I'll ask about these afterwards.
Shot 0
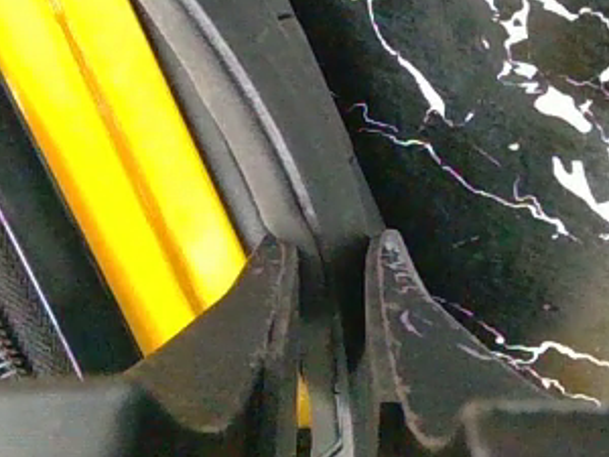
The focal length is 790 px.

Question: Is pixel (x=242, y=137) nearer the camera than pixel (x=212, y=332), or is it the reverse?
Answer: It's pixel (x=212, y=332).

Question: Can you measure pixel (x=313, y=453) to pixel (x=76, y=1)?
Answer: 9.3 cm

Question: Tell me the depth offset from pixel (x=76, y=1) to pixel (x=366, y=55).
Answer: The gap is 7.7 cm.

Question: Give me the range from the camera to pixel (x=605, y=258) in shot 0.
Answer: The camera is 19.9 cm from pixel (x=605, y=258) in shot 0.

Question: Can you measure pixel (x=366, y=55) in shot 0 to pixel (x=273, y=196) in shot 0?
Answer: Just about 9.3 cm.

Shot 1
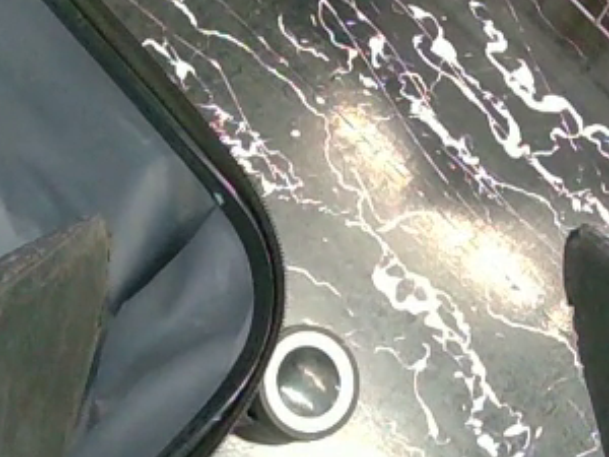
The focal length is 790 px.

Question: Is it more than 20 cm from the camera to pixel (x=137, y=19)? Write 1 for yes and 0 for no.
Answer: 1

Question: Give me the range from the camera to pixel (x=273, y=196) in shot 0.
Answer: I'd estimate 13.9 cm.

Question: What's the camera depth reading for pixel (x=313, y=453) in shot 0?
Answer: Roughly 14.9 cm.

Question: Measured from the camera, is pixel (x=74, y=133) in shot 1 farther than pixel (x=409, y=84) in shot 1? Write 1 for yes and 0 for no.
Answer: 0

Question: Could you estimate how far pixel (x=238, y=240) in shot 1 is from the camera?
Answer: That's 33.0 cm.

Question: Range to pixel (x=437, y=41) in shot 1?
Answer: It's about 50.4 cm away.

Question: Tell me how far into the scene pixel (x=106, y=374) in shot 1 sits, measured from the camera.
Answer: Depth: 37.2 cm.

